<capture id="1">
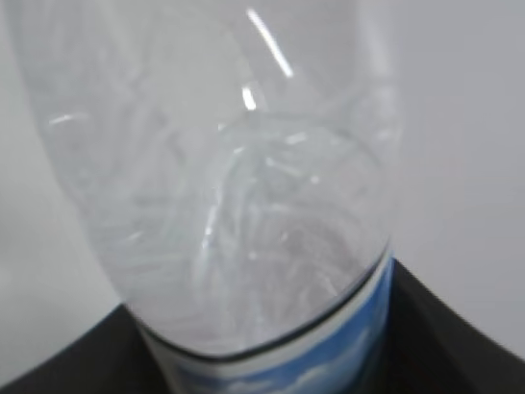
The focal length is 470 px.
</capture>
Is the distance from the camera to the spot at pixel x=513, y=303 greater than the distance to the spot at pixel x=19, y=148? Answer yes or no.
Yes.
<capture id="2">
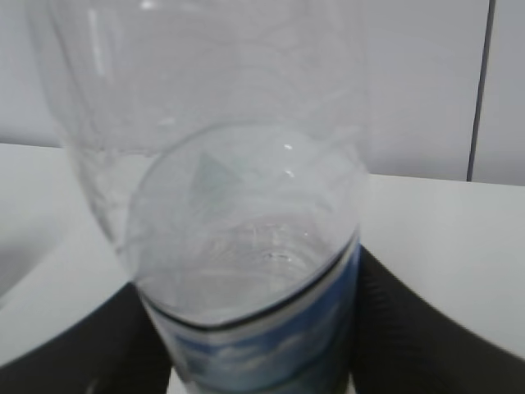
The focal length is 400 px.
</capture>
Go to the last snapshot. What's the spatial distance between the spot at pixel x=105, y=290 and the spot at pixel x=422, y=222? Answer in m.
0.237 meters.
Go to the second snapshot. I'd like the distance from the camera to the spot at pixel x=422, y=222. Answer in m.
0.293 meters.
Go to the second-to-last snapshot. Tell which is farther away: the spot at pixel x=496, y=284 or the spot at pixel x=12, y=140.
The spot at pixel x=496, y=284.
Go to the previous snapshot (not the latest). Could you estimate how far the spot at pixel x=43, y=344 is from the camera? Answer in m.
0.189 meters.
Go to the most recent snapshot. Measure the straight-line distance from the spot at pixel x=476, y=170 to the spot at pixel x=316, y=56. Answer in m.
0.158 meters.
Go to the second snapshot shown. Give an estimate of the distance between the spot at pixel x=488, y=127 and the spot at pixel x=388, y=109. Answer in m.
0.073 meters.
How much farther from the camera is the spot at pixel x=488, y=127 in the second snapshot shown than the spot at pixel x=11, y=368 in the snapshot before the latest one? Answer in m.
0.130 meters.
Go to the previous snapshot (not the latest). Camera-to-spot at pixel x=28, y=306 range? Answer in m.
0.186 meters.
